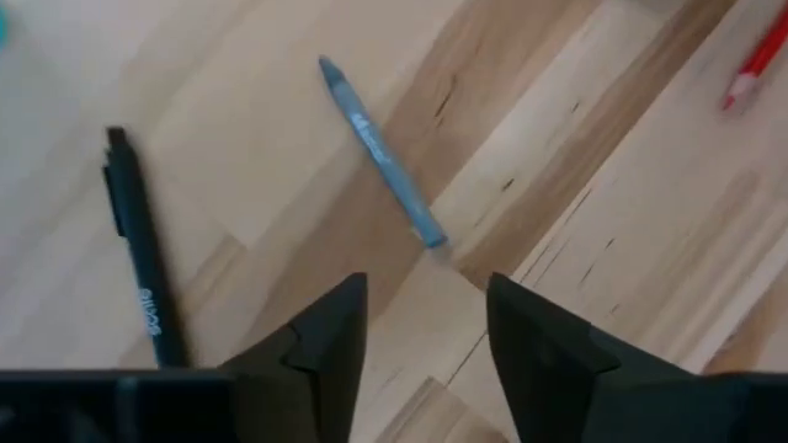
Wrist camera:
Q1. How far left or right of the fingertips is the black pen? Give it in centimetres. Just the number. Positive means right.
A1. -11.1

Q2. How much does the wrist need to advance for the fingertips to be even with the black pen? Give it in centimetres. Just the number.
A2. 4.4

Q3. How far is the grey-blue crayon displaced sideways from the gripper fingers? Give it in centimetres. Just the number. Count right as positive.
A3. -1.6

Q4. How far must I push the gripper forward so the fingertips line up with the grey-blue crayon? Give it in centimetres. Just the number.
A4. 6.5

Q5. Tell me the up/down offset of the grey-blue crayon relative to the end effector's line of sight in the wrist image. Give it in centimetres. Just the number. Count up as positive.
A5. +2.7

